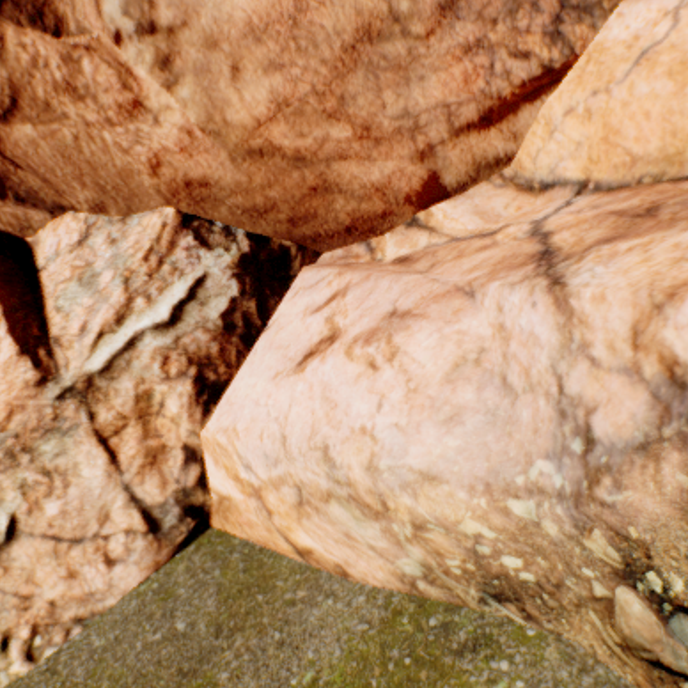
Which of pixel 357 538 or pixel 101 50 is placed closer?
pixel 357 538

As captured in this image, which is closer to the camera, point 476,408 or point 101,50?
point 476,408

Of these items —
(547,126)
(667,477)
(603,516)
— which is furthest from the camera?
(547,126)

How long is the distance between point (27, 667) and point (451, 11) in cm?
867

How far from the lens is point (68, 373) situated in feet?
22.4

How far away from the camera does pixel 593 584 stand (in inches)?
154

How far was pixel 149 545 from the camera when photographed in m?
6.86

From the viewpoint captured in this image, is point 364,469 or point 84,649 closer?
point 364,469

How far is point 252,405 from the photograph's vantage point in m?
6.77

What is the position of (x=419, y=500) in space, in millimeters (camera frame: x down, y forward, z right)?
(1333, 4831, 642)

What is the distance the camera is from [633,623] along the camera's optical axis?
148 inches

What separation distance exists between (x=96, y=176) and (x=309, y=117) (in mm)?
2846

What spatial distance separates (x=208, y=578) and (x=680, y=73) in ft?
24.1

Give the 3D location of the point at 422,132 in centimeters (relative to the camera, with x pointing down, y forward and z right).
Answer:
(-268, 716, 100)

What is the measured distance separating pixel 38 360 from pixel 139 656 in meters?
3.57

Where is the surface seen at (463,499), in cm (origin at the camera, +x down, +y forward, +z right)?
(123, 452, 95)

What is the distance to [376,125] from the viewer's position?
702 centimetres

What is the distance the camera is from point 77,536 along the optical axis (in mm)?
6713

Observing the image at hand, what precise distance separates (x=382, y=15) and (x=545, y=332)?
4.08m

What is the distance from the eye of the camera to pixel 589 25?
22.4 feet

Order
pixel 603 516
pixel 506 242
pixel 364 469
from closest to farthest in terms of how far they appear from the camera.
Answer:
1. pixel 603 516
2. pixel 364 469
3. pixel 506 242

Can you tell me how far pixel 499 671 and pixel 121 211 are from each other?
6.88m

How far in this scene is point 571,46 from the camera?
6.90 metres
